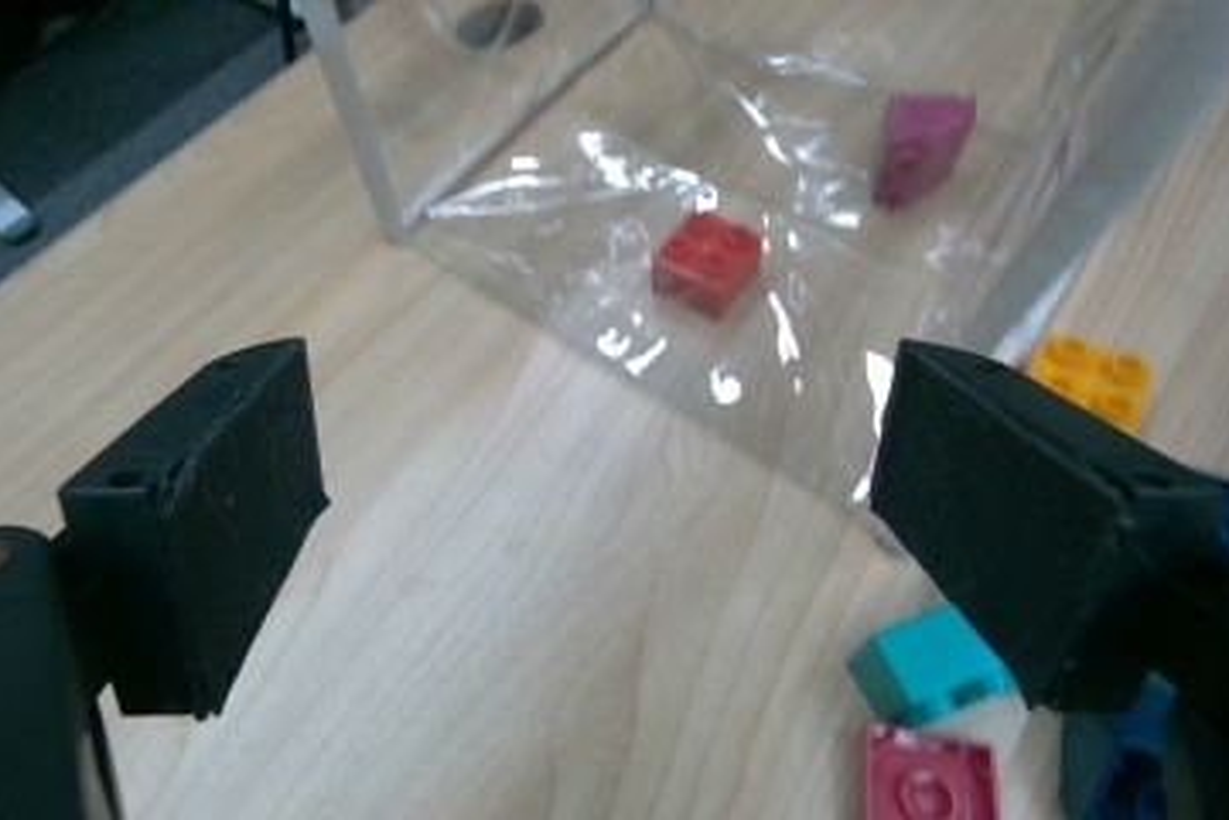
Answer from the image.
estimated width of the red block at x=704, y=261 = 3.4 cm
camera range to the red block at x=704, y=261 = 28.6 cm
